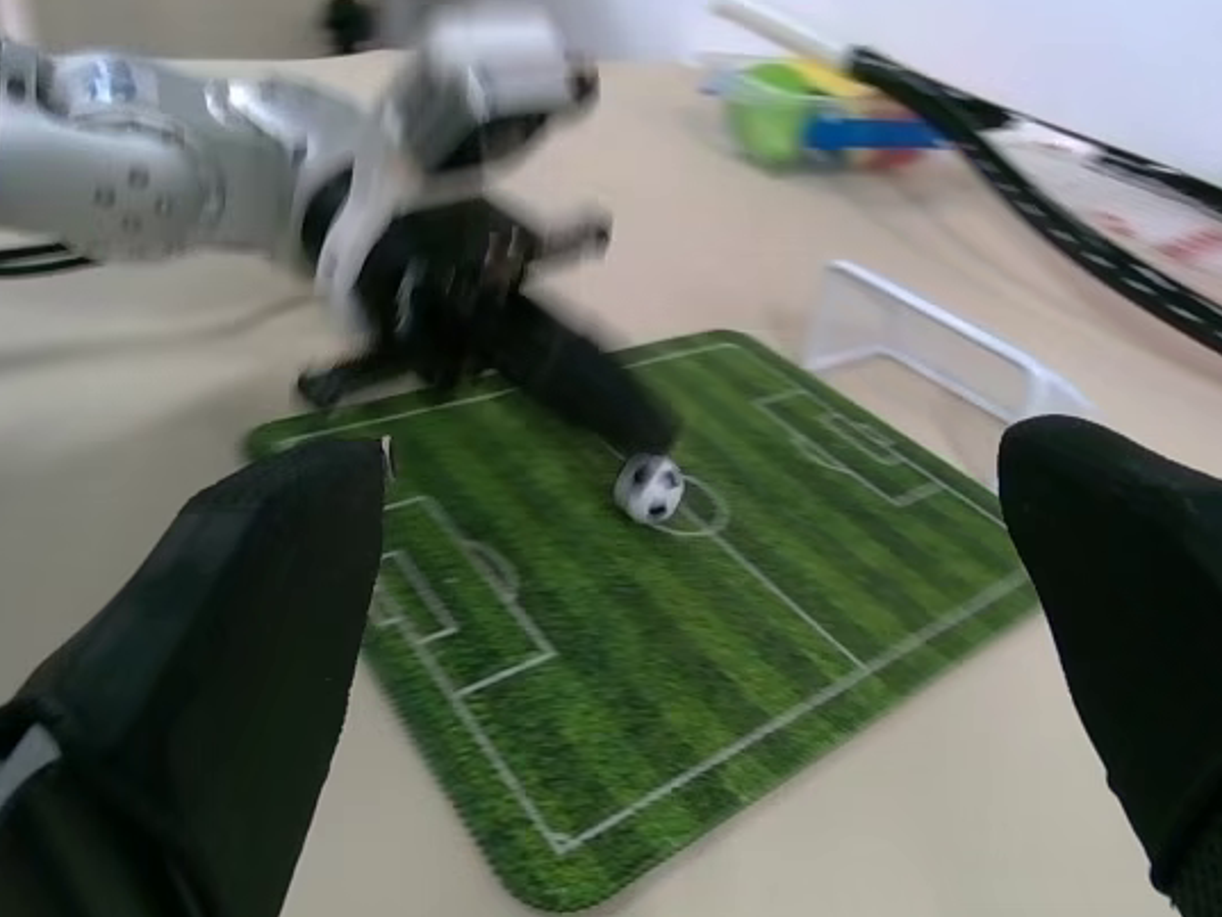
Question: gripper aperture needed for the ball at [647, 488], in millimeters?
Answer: Probably around 22 mm.

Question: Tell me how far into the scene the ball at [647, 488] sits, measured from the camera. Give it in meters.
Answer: About 0.284 m from the camera.

